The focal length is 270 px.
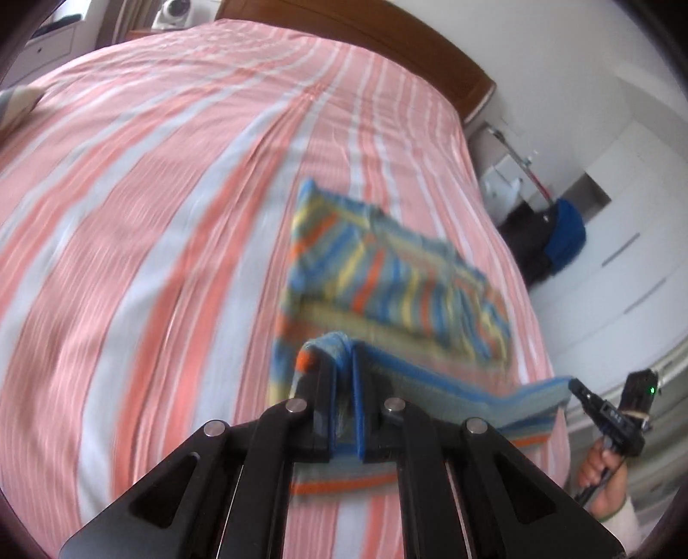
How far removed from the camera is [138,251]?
0.532 ft

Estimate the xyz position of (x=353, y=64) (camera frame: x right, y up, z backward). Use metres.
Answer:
(0.061, 1.074, -0.958)

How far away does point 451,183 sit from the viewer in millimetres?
684

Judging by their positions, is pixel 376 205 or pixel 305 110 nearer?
pixel 376 205

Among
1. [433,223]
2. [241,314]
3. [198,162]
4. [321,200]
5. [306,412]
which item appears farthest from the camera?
[433,223]

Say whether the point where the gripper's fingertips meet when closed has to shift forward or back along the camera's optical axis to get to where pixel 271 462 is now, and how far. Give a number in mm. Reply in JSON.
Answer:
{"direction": "back", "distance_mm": 77}

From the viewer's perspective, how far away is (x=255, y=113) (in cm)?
35.7

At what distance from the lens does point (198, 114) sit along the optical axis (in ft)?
0.94

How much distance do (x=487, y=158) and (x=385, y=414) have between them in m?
1.83

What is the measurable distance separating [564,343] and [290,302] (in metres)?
2.16

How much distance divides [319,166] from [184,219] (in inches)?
8.63

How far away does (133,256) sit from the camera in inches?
6.24

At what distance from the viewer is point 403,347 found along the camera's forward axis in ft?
0.78

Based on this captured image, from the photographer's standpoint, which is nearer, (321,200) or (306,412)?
(306,412)

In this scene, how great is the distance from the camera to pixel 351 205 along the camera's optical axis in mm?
340

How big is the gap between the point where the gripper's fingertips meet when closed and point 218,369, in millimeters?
85

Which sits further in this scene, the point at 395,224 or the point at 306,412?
the point at 395,224

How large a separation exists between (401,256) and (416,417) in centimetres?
27.6

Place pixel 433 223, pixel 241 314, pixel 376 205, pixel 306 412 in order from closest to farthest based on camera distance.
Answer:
pixel 306 412, pixel 241 314, pixel 376 205, pixel 433 223

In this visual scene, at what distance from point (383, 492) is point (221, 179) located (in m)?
0.32

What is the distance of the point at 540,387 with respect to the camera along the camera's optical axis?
252mm

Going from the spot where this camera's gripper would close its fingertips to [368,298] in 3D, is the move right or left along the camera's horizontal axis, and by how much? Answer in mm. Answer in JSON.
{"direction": "right", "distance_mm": 26}

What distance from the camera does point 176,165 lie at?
223mm

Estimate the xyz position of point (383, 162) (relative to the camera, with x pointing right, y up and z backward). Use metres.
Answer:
(0.088, 0.252, -0.498)

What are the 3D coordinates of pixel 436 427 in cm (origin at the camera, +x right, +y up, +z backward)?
(3.0, -4.4, -7.0)

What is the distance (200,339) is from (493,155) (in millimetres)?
1818

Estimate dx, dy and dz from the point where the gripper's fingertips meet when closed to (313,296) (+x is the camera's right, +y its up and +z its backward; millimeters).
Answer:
(-22, 25, -87)
